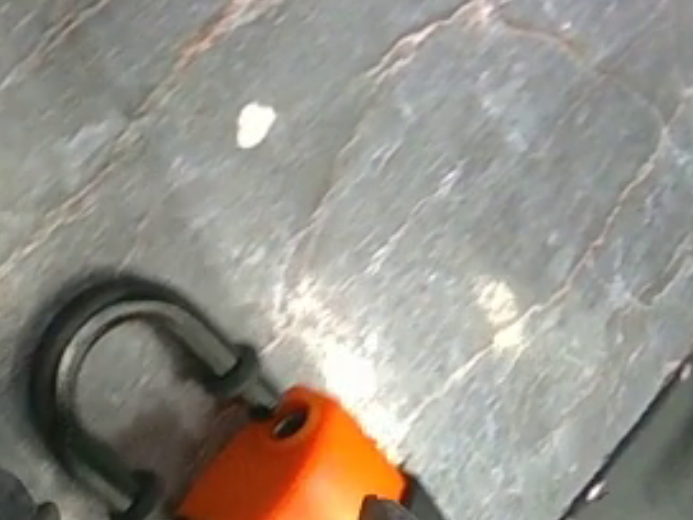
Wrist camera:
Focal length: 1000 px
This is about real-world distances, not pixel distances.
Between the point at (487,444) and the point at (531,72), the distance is 3.2 inches.
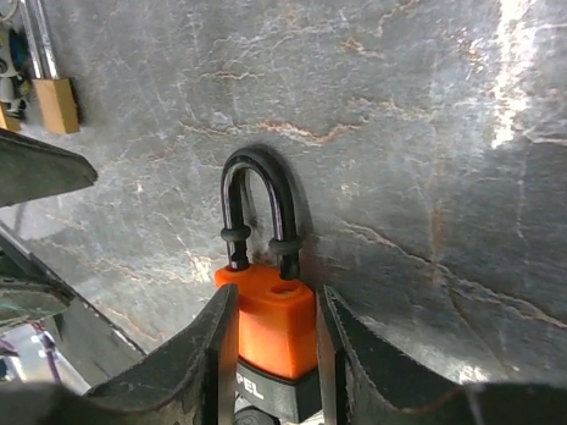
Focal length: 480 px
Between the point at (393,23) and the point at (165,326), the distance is 8.2 inches.
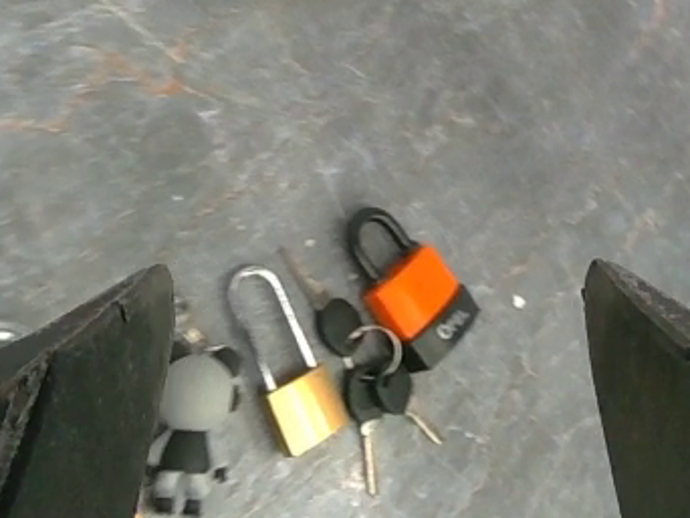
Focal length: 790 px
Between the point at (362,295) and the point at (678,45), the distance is 15.7 inches.
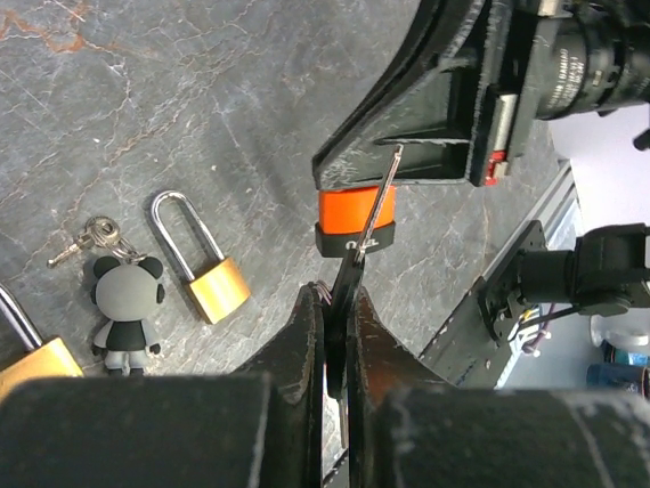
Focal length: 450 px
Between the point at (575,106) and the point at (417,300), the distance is 8.4 inches.
